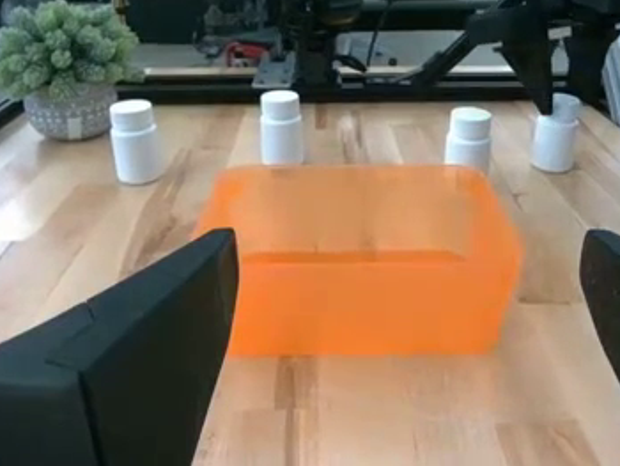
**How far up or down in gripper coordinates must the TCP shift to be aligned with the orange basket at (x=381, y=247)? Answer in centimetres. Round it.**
down: 17

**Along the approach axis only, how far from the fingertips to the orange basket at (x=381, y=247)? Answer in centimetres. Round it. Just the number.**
30

